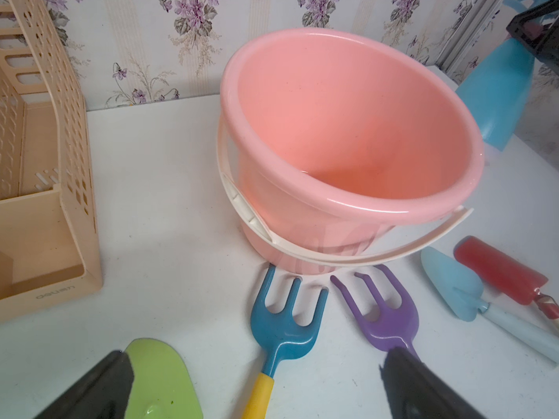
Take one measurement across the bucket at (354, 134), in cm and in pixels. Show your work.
True span ≈ 22.1 cm
Opposite edges: (219, 166), (475, 122)
Span in the image = √((475 - 219)² + (166 - 122)²) = 260 px
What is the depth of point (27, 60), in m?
0.37
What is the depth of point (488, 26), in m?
0.62
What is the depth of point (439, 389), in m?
0.07
